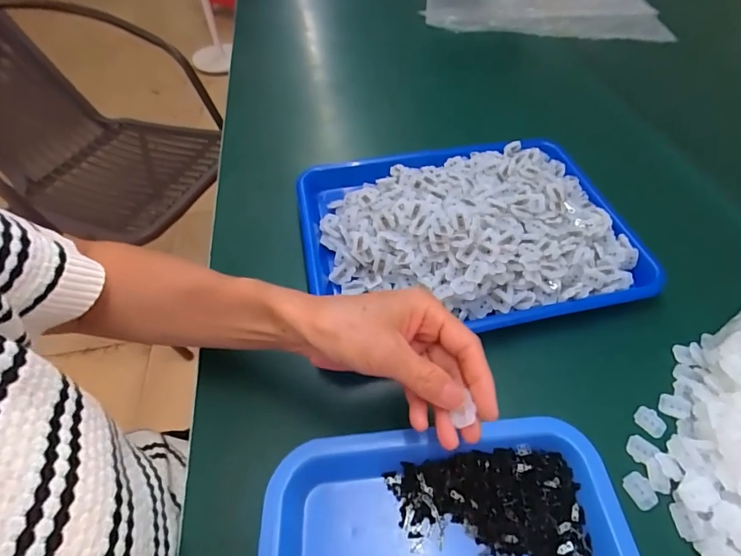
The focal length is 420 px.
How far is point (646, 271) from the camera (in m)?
0.409
